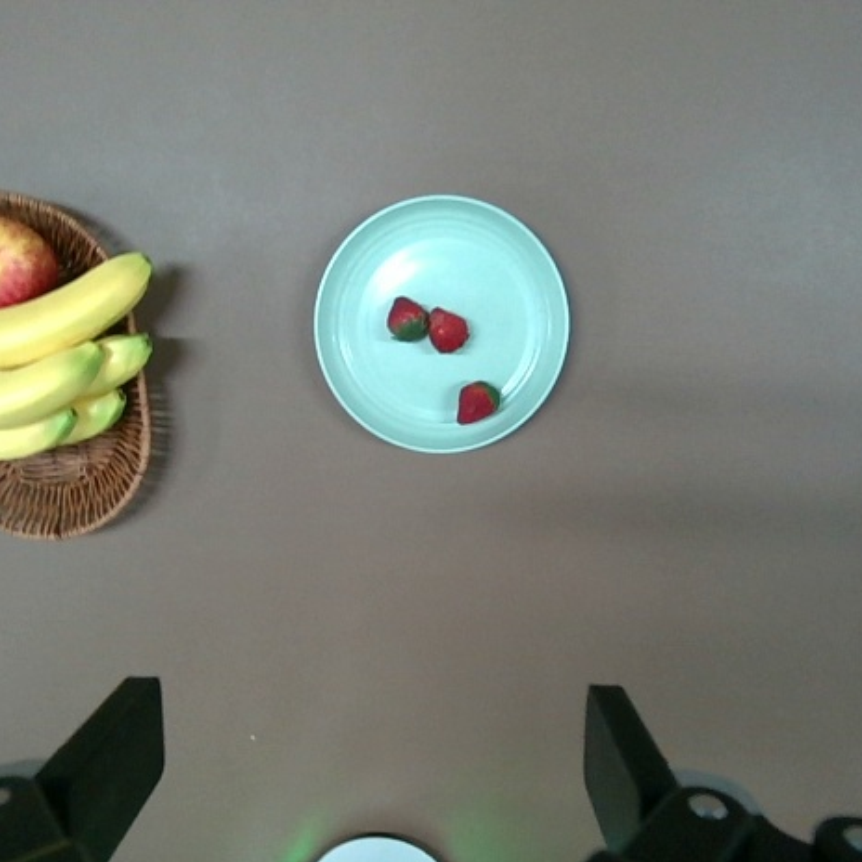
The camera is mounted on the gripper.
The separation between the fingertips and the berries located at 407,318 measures 17 inches.
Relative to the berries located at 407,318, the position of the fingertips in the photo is lower.
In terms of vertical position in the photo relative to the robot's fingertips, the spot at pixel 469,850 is further down.
